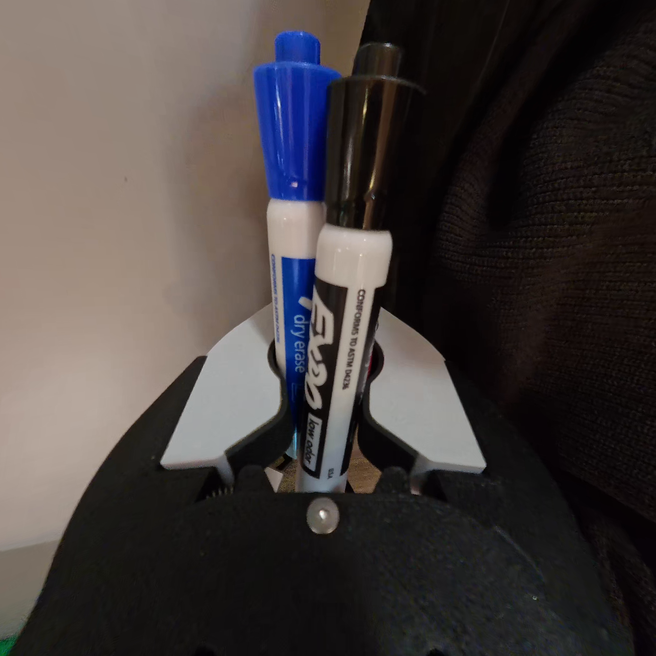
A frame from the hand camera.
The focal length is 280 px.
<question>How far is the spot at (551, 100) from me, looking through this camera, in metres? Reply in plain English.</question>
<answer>The spot at (551, 100) is at a depth of 0.172 m.</answer>
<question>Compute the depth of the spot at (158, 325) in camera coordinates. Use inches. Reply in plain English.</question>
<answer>In camera coordinates, the spot at (158, 325) has a depth of 5.7 in.</answer>
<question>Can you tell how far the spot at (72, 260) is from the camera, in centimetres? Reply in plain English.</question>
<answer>The z-distance from the camera to the spot at (72, 260) is 12.0 cm.</answer>
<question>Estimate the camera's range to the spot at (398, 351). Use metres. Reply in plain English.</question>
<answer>The spot at (398, 351) appears at a camera distance of 0.097 m.</answer>
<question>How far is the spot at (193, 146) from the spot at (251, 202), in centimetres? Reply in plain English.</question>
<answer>Going straight from the spot at (193, 146) to the spot at (251, 202) covers 3.2 cm.</answer>
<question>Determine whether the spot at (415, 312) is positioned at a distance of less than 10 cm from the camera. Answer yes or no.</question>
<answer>no</answer>
